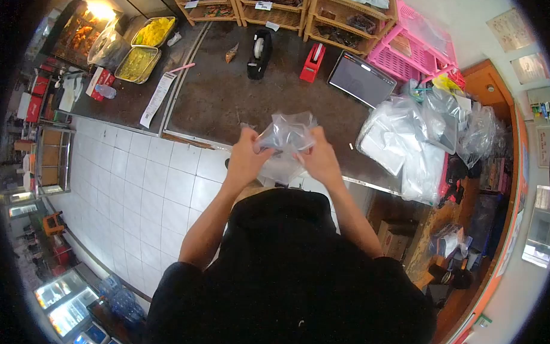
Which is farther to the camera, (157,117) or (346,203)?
(157,117)

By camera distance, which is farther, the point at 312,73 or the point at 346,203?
the point at 312,73

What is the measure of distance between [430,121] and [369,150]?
0.368 m

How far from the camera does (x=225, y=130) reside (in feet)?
2.257

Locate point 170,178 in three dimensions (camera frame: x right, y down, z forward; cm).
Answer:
(-97.2, 6.2, 152.8)

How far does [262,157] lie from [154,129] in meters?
0.603

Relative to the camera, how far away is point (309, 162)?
1.310ft

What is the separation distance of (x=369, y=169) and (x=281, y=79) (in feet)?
1.707

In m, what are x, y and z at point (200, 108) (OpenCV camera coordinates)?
(-0.314, -0.263, 0.694)

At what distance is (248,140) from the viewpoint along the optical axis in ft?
1.340

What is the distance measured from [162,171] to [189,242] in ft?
4.777

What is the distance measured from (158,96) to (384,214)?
135.8 cm

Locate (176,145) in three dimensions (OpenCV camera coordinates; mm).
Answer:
(-922, -247, 1533)

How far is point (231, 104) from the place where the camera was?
0.694 meters

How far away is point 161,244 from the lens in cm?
152.8

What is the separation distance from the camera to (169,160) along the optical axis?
1509 millimetres

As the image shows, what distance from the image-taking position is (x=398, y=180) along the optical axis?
2.259 ft

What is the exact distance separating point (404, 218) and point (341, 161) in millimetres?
500

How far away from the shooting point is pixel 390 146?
2.176 ft

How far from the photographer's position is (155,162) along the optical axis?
1.507 metres
